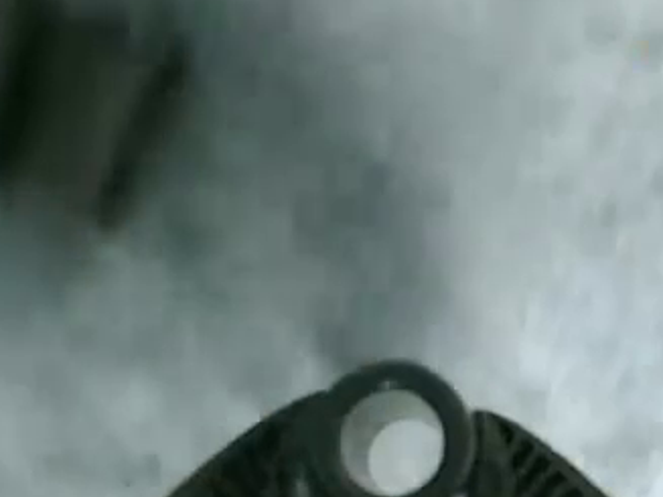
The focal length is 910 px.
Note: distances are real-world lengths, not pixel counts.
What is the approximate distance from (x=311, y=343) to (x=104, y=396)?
0.120 feet

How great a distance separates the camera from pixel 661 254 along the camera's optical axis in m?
0.165

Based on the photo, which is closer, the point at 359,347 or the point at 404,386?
the point at 404,386

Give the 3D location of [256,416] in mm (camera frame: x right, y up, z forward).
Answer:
(-13, -30, 164)

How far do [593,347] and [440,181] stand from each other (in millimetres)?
42

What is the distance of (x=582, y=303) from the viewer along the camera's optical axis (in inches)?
6.49

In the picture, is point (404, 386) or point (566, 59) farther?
point (566, 59)

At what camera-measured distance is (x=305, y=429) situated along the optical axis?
0.111m

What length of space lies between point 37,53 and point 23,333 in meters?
0.048

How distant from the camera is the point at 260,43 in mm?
168

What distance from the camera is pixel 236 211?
166 millimetres

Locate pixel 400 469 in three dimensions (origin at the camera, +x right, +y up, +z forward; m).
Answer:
(0.012, -0.040, 0.163)

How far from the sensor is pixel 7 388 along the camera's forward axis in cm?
16.6

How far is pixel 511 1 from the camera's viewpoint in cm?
16.8

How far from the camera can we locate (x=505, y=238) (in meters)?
0.165

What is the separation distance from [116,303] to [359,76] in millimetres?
59

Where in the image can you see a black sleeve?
[386,445]
